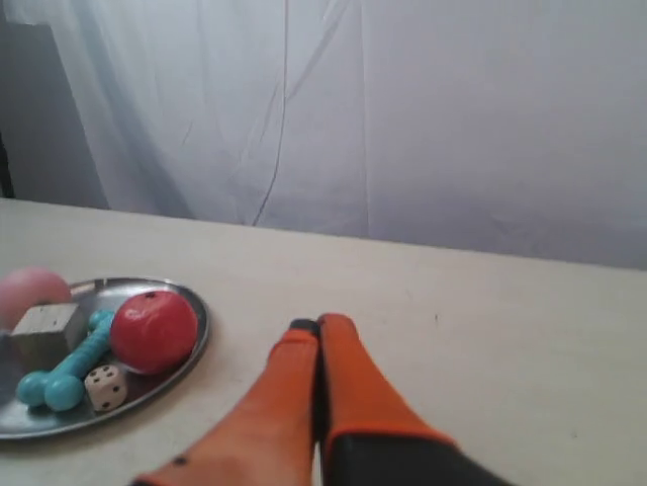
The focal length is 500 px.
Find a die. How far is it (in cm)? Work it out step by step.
Pixel: (106, 387)
Edge pixels: (99, 368), (115, 407)
Span in the image = sqrt((115 - 99)**2 + (407 - 368)**2) = 42 px
Actual span ~ 3.8 cm
Depth = focal length * actual span / span in the image = 500 * 3.8 / 42 = 45.2 cm
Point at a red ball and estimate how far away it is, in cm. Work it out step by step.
Pixel: (154, 331)
Edge pixels: (135, 295), (171, 367)
Span in the image = sqrt((171 - 135)**2 + (367 - 295)**2) = 80 px
Actual span ~ 7.7 cm
Depth = focal length * actual span / span in the image = 500 * 7.7 / 80 = 48.1 cm
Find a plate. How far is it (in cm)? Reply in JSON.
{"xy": [21, 422], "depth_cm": 43.4}
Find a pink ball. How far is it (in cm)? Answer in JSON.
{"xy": [27, 288], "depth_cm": 52.7}
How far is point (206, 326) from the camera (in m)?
0.531
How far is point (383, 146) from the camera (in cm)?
82.7
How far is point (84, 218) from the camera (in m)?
0.887
